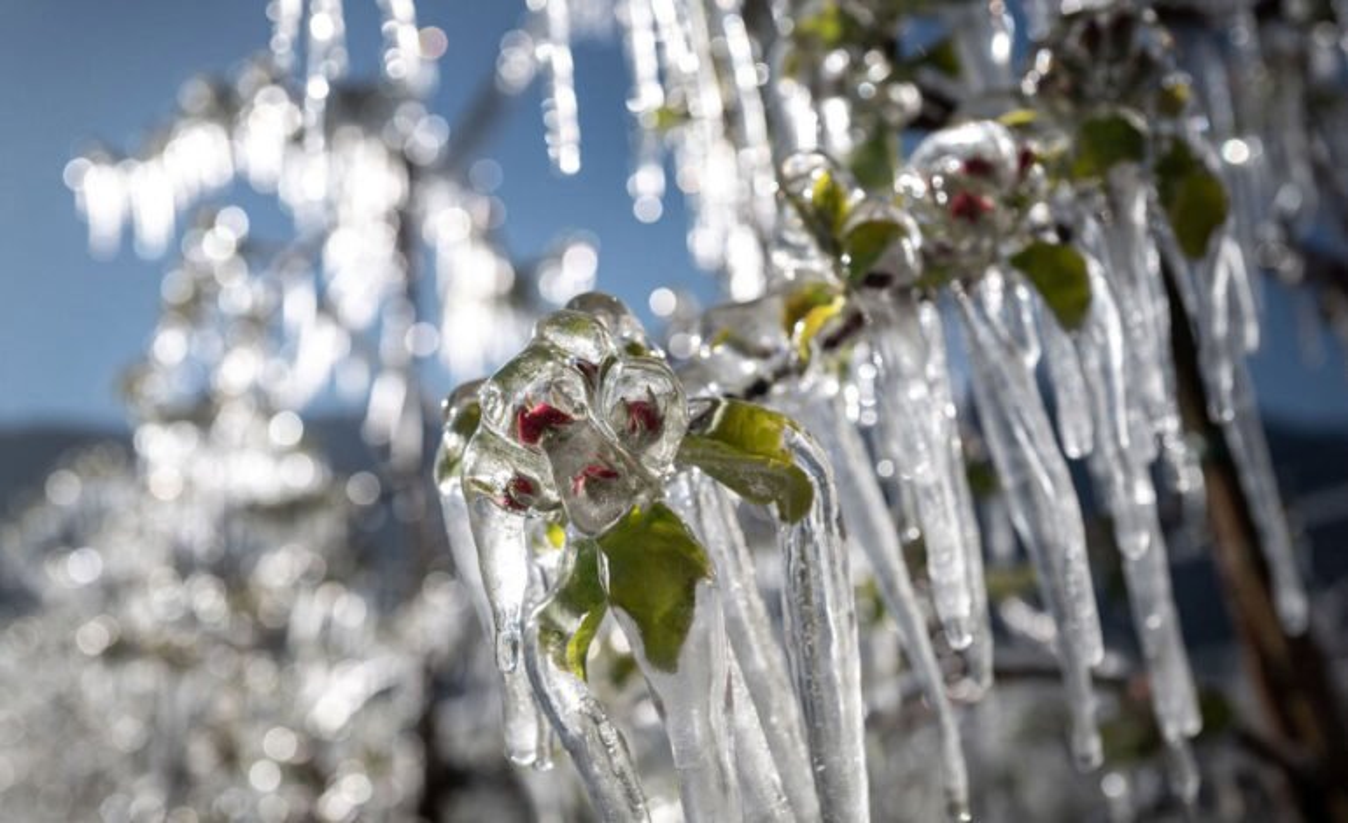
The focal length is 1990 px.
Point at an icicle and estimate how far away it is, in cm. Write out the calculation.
Pixel: (1135, 524)
Edges: (1088, 267), (1187, 792)
Size in pixels = sqrt((1187 - 1088)^2 + (792 - 267)^2) = 534 px
Real size: about 11.7 cm
Distance from the camera = focal length * real size / size in pixels = 1990 * 11.7 / 534 = 43.6 cm
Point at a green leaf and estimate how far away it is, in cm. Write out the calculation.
Pixel: (655, 578)
Edges: (643, 508), (671, 669)
Size in pixels = sqrt((671 - 643)^2 + (669 - 508)^2) = 163 px
Real size: about 2.5 cm
Distance from the camera = focal length * real size / size in pixels = 1990 * 2.5 / 163 = 30.5 cm
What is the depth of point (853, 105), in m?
0.557
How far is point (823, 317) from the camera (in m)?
0.368
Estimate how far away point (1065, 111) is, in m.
0.427
